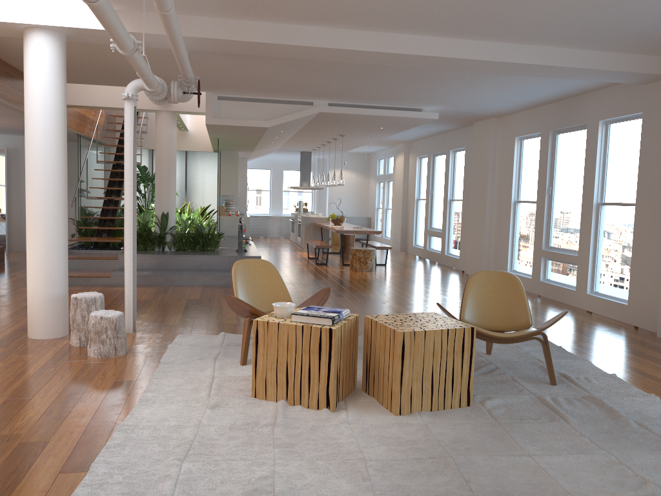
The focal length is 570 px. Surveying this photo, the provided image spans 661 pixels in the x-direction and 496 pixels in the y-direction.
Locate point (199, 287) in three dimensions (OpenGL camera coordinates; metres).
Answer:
(-1.83, -0.54, -7.99)

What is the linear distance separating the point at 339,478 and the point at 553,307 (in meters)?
5.38

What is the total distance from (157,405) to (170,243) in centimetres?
573

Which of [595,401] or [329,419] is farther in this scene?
[595,401]

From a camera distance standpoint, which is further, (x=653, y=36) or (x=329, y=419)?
(x=653, y=36)

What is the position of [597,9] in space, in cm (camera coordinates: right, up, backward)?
(204, 183, -438)

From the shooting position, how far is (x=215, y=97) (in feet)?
26.6

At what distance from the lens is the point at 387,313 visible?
21.5 feet

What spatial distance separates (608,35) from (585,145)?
98.6 inches

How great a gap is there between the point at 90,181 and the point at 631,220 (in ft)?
30.4

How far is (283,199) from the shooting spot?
18295 millimetres

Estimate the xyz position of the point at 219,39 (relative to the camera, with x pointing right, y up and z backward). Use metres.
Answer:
(-0.96, 1.80, -4.92)

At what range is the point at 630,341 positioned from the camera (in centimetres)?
554

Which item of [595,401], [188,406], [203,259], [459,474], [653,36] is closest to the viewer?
[459,474]

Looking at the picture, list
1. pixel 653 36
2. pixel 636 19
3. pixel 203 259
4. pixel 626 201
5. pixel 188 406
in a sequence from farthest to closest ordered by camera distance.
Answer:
1. pixel 203 259
2. pixel 626 201
3. pixel 653 36
4. pixel 636 19
5. pixel 188 406

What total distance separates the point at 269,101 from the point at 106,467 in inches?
253

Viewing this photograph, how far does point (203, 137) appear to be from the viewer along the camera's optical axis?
1322cm

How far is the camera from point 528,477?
8.93 feet

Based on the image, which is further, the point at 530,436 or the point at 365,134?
the point at 365,134

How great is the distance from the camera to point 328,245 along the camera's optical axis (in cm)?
1107

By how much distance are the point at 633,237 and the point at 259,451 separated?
5196 millimetres

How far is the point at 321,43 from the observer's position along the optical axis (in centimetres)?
508

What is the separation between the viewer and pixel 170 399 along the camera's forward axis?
358 cm
